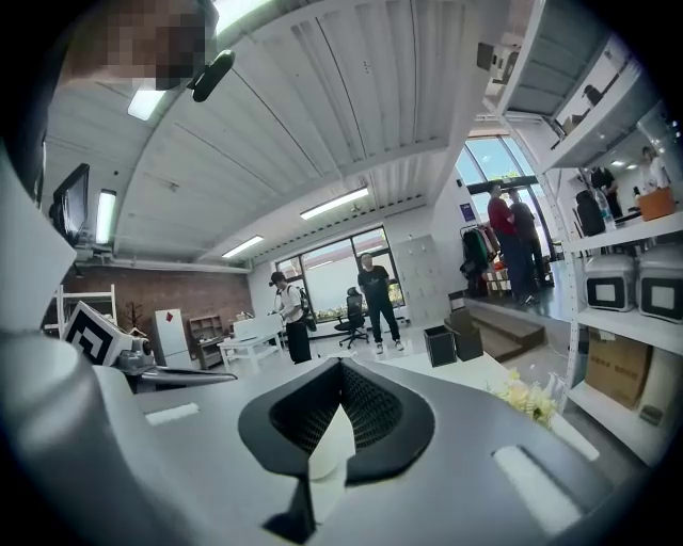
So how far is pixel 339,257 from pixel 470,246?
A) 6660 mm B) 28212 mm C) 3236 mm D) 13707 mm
C)
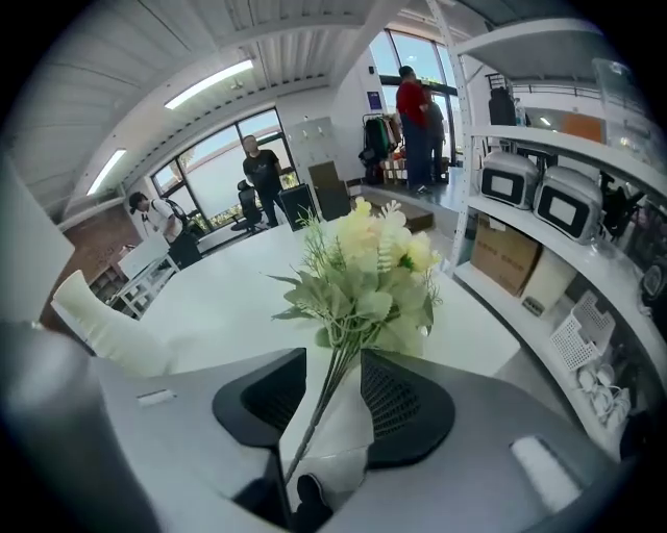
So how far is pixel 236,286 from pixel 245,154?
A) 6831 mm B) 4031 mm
B)
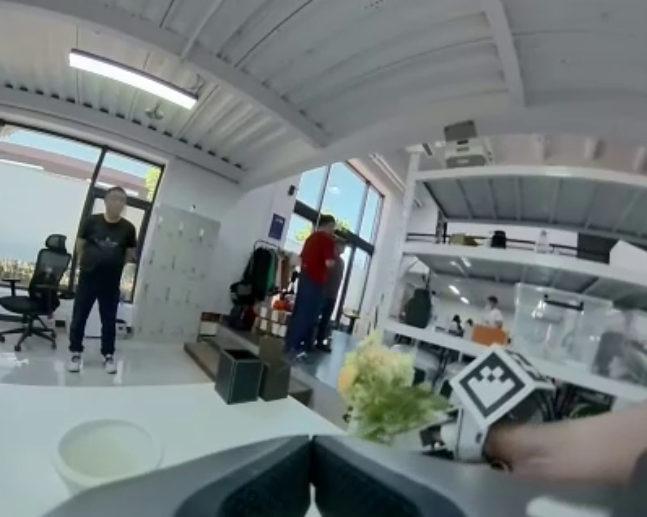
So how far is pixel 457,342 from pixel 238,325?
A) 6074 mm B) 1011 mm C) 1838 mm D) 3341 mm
D)
